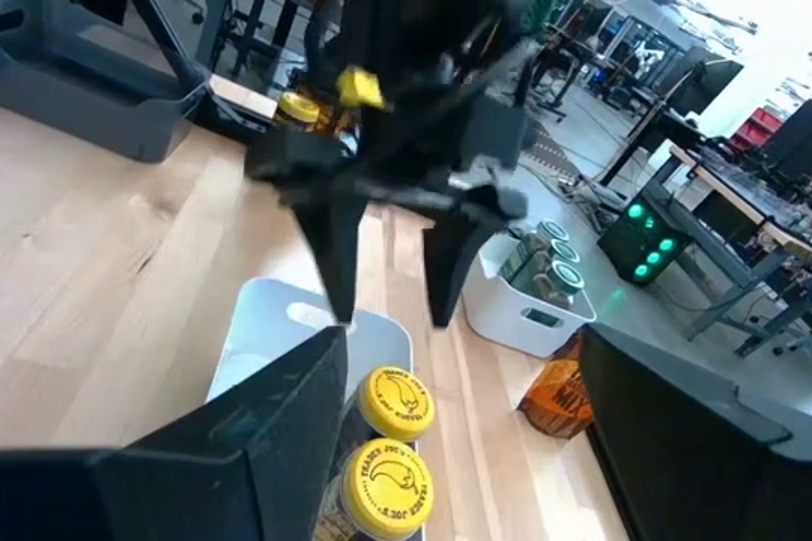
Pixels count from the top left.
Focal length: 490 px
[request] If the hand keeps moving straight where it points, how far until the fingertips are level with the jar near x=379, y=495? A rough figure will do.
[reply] Roughly 0.09 meters.
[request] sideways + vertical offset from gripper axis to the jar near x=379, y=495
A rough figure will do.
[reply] Left: 0.03 meters, down: 0.14 meters.
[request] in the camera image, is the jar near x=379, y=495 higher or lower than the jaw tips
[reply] Lower.
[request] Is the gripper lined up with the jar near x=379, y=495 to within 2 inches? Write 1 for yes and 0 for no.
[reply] 0
